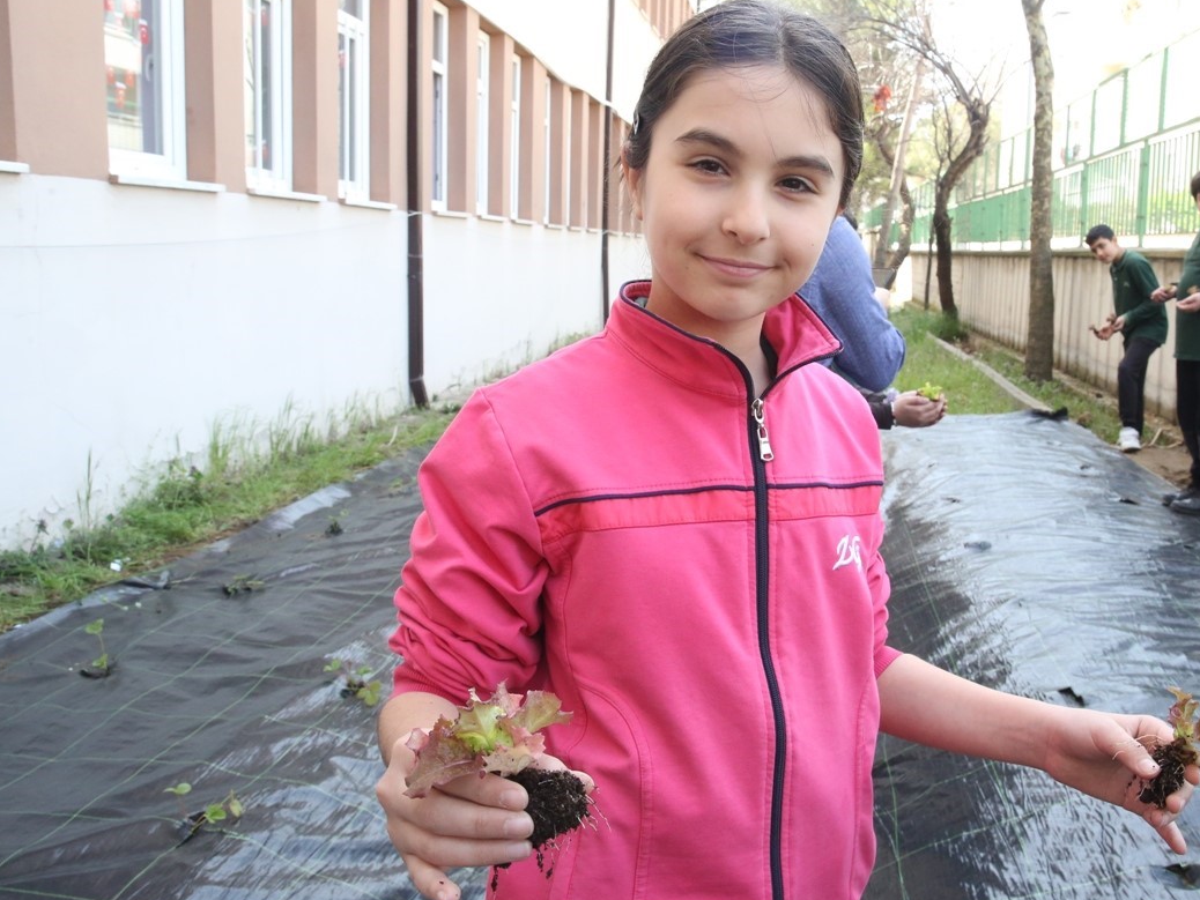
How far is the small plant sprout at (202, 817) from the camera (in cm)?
263.9
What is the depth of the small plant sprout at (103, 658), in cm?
336.7
